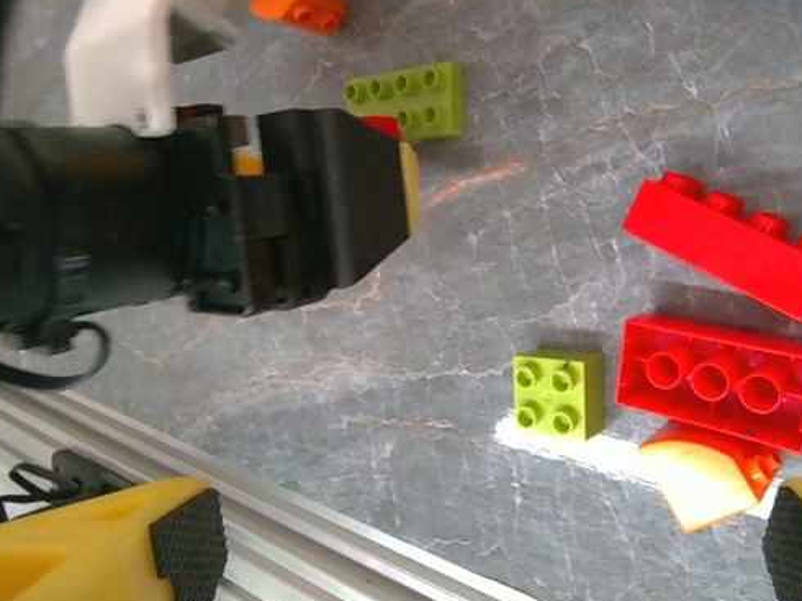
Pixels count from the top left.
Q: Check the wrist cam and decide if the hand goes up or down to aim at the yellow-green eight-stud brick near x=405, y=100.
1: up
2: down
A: 1
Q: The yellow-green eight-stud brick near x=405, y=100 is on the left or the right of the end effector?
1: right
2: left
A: 2
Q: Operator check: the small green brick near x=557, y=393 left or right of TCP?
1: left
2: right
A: 2
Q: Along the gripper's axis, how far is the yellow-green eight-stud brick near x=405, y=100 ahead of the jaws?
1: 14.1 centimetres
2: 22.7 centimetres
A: 2
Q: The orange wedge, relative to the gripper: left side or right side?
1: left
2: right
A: 2
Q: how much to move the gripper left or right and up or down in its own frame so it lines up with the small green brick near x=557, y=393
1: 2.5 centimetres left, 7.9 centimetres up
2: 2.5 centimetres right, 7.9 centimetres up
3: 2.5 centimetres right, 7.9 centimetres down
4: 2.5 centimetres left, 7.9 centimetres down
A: 3
